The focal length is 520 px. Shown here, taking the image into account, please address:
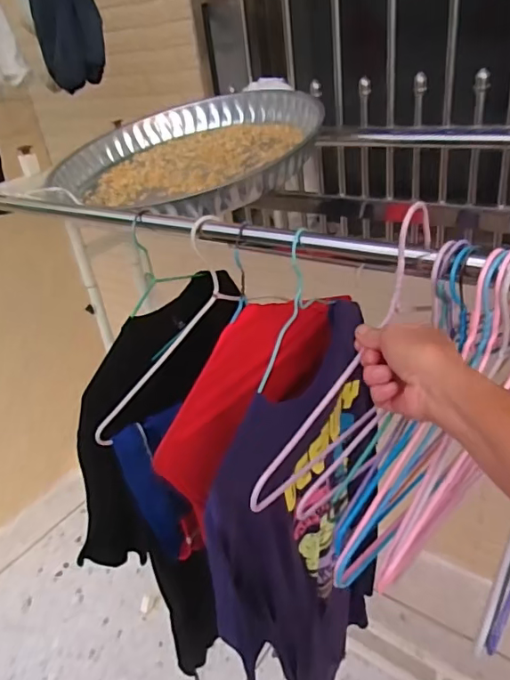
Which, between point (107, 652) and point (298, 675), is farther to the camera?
point (107, 652)

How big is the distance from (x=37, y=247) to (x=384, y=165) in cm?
130.3

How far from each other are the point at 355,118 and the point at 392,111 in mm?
83

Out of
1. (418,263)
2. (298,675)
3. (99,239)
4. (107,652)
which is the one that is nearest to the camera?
(418,263)

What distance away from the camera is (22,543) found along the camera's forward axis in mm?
1903

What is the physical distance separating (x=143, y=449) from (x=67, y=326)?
1.469m

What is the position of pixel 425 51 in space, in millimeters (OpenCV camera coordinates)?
(318, -539, 974)

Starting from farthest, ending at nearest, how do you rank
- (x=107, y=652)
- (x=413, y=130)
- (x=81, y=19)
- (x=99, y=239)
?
1. (x=107, y=652)
2. (x=99, y=239)
3. (x=413, y=130)
4. (x=81, y=19)

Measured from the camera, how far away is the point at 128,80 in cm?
141.0

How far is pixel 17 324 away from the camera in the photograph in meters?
1.853

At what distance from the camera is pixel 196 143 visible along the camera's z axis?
109.0 centimetres

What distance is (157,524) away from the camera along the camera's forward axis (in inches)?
27.91

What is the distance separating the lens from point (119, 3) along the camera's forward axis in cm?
129.4

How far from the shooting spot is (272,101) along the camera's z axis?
1.066 m

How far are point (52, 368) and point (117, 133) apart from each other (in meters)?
1.137

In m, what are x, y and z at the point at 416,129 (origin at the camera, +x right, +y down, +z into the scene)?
(0.326, -0.423, 1.049)

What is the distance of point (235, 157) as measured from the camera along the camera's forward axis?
3.205ft

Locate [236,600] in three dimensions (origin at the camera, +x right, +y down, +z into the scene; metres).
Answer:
(-0.020, 0.286, 0.575)

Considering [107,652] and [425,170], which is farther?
[107,652]

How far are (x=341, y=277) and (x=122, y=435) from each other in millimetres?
824

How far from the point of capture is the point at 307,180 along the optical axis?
126.4cm

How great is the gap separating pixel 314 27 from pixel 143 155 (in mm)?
439

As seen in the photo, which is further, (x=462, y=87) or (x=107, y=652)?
(x=107, y=652)
